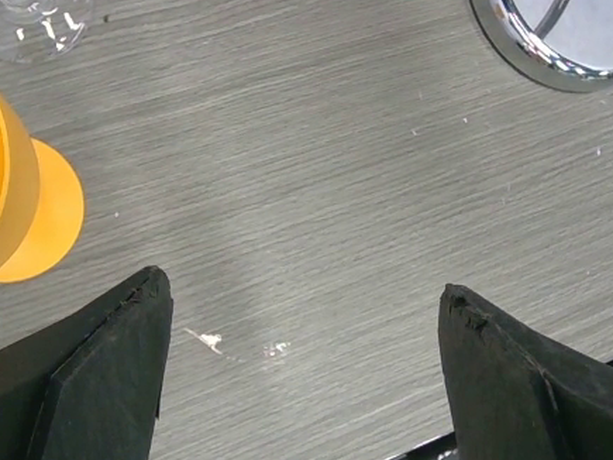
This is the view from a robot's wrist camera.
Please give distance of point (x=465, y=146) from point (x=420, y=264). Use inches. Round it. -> About 3 inches, straight-line.
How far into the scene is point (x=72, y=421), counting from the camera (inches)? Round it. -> It's roughly 3 inches from the lens.
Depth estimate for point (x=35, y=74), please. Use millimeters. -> Close to 317 millimeters.
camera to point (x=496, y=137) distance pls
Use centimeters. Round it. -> Close to 37 centimeters.
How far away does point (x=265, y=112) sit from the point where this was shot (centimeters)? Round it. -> The camera is 34 centimeters from point (x=265, y=112).
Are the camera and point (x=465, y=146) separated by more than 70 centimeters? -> no
